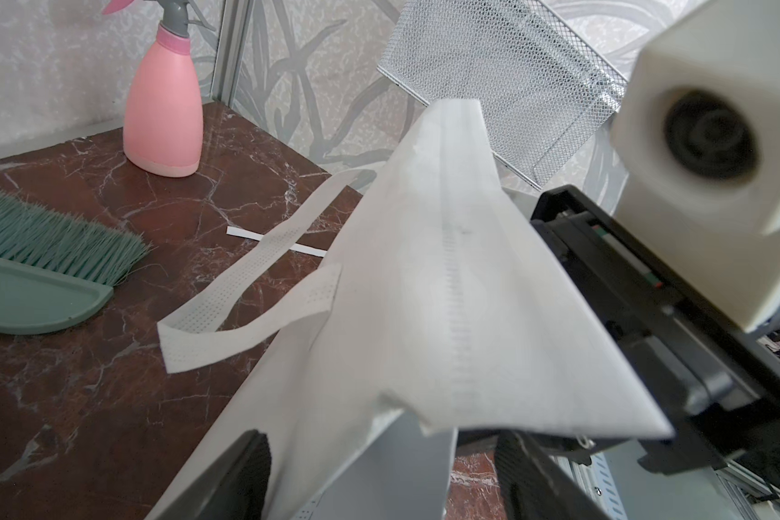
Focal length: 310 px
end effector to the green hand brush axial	16.5 cm
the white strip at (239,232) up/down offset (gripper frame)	down 5.0 cm
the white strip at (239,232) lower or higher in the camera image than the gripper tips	higher
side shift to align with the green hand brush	left 28.5 cm
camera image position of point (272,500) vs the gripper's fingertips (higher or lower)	lower
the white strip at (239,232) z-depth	40.1 cm
